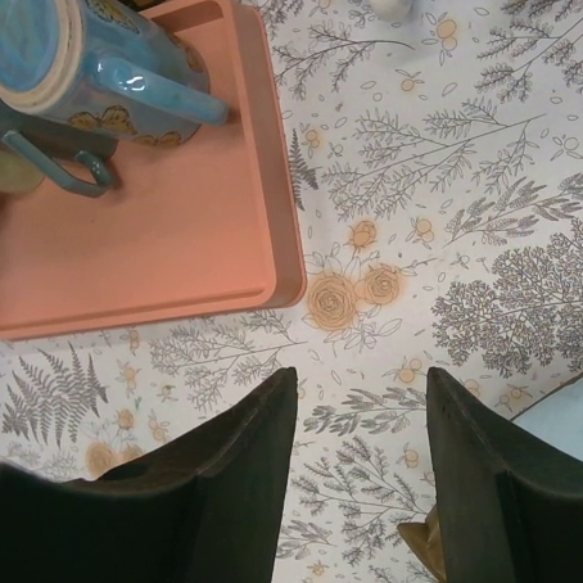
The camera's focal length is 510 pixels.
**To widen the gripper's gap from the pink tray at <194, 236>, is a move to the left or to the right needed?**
right

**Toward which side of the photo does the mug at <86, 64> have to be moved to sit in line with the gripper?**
right

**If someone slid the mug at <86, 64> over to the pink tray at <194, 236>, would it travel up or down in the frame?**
down

